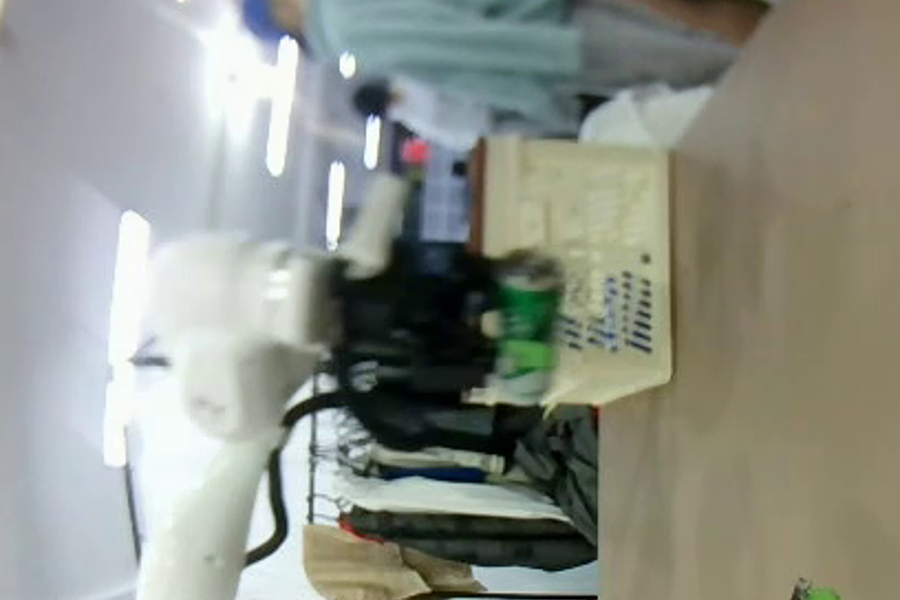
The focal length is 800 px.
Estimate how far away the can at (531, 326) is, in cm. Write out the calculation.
Actual span ≈ 4.7 cm
Edge pixels: (500, 326), (557, 327)
Apparent span = √((557 - 500)² + (327 - 326)²) = 57 px
Distance = focal length · actual span / apparent span = 800 · 4.7 / 57 = 66.0 cm
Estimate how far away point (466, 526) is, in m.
2.045
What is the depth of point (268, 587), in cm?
248.8
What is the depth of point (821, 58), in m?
0.485
